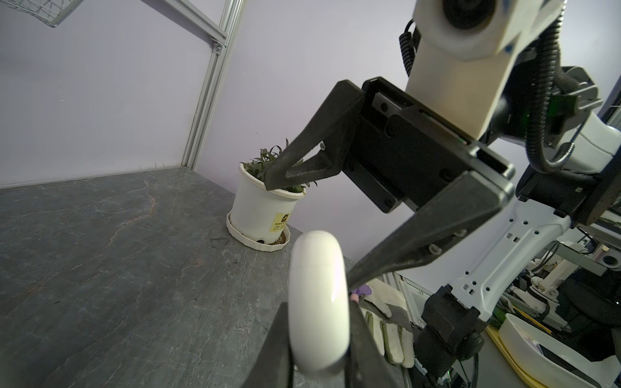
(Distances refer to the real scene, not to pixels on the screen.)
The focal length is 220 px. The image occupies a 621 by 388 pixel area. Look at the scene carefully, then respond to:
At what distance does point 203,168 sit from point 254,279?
1.663 feet

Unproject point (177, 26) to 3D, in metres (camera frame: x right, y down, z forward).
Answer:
(-0.332, -0.372, 0.524)

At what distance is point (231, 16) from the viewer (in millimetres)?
635

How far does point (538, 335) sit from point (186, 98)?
118.8 cm

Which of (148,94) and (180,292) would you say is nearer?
(180,292)

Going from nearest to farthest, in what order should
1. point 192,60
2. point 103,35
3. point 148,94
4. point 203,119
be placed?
point 103,35, point 148,94, point 192,60, point 203,119

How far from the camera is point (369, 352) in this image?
65 mm

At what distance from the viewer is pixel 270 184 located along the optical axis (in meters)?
0.13

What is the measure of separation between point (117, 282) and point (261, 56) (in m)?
0.63

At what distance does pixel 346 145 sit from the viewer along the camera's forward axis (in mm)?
160

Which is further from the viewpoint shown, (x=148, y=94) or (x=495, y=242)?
(x=148, y=94)

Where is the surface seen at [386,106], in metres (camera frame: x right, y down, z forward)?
(0.048, -0.053, 0.145)

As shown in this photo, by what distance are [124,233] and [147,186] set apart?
0.18 meters

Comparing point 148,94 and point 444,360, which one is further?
point 148,94

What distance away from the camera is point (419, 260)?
4.96 inches

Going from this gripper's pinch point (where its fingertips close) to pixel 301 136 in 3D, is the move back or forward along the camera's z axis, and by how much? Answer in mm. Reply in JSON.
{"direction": "forward", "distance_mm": 33}

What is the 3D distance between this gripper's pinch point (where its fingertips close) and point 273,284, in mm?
360

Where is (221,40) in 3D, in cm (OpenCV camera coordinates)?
(-27.2, -40.8, 63.1)

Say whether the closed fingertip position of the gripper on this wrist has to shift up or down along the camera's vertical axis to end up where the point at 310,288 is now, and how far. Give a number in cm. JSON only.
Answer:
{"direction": "up", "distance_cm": 2.2}

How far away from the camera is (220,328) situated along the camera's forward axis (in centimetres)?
30.4

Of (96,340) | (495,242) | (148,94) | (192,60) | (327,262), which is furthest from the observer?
(192,60)

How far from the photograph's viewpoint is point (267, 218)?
1.595 ft

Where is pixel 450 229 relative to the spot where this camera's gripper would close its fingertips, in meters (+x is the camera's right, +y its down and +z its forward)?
(0.060, -0.035, 0.001)

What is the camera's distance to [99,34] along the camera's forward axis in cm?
39.6

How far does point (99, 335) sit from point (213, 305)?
12.4 cm

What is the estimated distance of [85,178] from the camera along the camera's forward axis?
1.458 feet

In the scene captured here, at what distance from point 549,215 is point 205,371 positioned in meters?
0.52
